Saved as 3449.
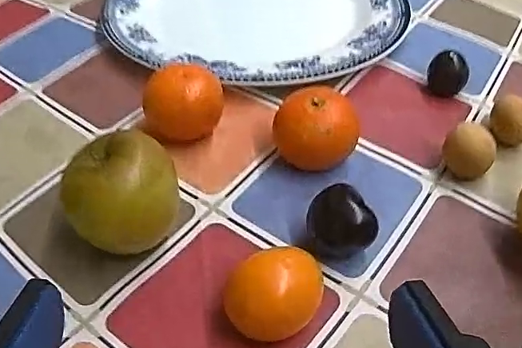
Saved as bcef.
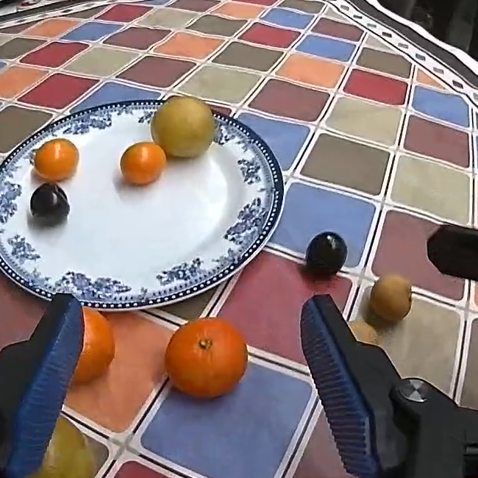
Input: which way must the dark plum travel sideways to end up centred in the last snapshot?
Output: right
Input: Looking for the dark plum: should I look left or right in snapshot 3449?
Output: right
